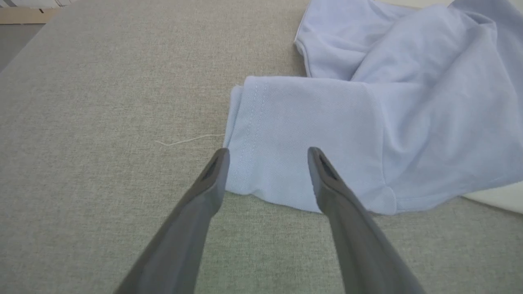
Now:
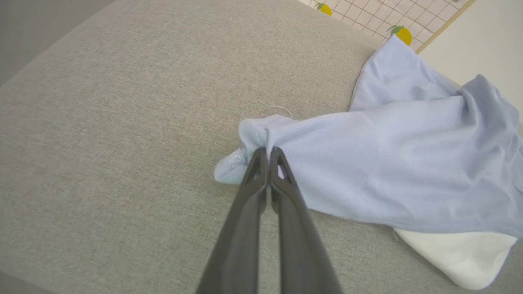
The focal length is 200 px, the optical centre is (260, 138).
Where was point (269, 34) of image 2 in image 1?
[163, 45]
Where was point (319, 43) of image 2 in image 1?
[231, 31]
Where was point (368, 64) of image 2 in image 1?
[301, 31]
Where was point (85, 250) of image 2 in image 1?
out of view
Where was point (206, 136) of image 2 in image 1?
[86, 225]
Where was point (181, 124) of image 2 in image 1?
[53, 219]
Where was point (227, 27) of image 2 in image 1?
[108, 59]
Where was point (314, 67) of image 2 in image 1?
[227, 65]
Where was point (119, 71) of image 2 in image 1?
out of view
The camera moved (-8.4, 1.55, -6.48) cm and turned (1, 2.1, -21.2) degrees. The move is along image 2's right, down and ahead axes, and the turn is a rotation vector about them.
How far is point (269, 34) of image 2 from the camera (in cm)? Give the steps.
In image 1: (163, 45)
Lens distortion: small
Corrected for the turn = (163, 45) rotated by (-1, -2.1, 21.2) degrees = (195, 18)
Shift in x = 195 - 269 = -74 px
Pixels from centre = 195 - 260 = -65 px
Depth = (focal length * move right - pixels from centre * move ahead) / shift = (200 * (-8.4) - (-65) * (-6.48)) / (-74) = (-1680 - 421.2) / (-74) = -2101.2 / (-74) = 28.4 cm
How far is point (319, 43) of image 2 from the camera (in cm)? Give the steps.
In image 1: (231, 31)
Lens distortion: small
Corrected for the turn = (231, 31) rotated by (-1, -2.1, 21.2) degrees = (264, 31)
Shift in x = 264 - 319 = -55 px
Pixels from centre = 264 - 260 = 4 px
Depth = (focal length * move right - pixels from centre * move ahead) / shift = (200 * (-8.4) - 4 * (-6.48)) / (-55) = (-1680 - (-25.92)) / (-55) = -1654.08 / (-55) = 30.1 cm
